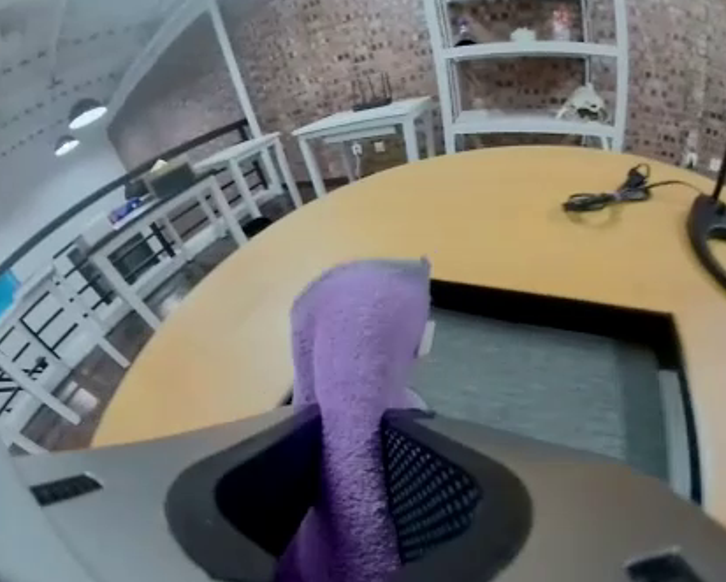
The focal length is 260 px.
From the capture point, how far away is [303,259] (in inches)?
11.73

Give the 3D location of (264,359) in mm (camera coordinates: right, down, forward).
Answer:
(-76, 54, 196)

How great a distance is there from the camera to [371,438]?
0.097 meters

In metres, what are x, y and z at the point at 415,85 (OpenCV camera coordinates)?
(0.429, -1.608, 1.726)

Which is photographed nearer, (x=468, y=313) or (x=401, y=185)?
(x=468, y=313)

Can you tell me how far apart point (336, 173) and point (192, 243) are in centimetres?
162.9

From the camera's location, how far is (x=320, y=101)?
7.001 feet

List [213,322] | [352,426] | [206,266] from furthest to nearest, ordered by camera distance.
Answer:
[206,266] > [213,322] > [352,426]

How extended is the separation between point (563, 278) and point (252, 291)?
0.302m

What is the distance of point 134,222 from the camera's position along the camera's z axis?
3.192 feet

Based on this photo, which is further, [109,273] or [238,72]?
[238,72]

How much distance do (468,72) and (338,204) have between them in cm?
196.9

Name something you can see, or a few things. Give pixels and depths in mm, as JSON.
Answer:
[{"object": "cloth", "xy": [354, 412], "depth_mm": 95}]

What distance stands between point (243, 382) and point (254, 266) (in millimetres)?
176

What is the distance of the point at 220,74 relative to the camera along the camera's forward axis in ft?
7.242

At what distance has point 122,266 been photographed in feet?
6.461

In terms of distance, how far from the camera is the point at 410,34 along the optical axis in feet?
4.790

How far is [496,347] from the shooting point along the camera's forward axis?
0.165 meters
